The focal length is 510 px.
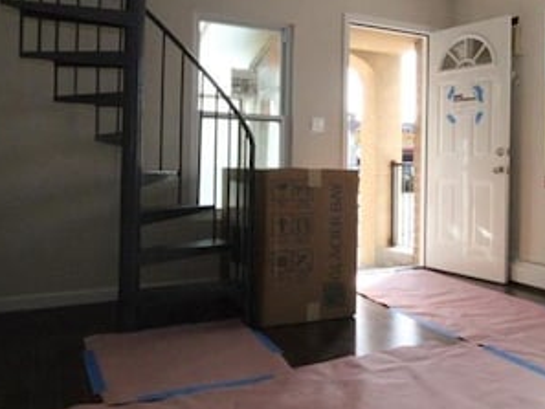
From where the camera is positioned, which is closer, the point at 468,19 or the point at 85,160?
the point at 85,160

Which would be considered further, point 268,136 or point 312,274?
point 268,136

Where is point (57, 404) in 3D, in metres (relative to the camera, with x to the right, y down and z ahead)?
(-0.83, 0.78, 2.30)

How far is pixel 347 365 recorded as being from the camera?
8.22 ft

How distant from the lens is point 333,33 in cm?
422

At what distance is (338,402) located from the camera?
2135mm

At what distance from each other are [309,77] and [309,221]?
4.95 feet

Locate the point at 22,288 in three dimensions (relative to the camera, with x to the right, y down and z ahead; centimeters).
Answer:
(-155, 51, 364)

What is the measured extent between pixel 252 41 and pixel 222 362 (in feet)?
8.42

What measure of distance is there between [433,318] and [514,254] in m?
1.38

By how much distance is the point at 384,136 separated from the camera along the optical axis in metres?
6.42

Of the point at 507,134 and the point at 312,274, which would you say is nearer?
the point at 312,274

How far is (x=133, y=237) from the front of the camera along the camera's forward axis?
305 cm

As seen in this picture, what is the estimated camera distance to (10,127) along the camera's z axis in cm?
351

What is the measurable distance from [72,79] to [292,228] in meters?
1.77

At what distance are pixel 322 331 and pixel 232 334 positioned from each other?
511 millimetres

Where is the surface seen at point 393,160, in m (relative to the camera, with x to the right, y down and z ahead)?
(1.60, -0.58, 6.41)

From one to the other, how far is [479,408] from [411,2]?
3.71 metres

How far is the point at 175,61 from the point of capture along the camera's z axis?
383cm

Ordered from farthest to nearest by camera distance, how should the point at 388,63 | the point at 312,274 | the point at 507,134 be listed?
the point at 388,63, the point at 507,134, the point at 312,274

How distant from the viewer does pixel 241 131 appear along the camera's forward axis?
3306mm

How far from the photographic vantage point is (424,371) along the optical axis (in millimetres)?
2384

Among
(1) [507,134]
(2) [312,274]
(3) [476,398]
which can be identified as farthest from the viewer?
(1) [507,134]
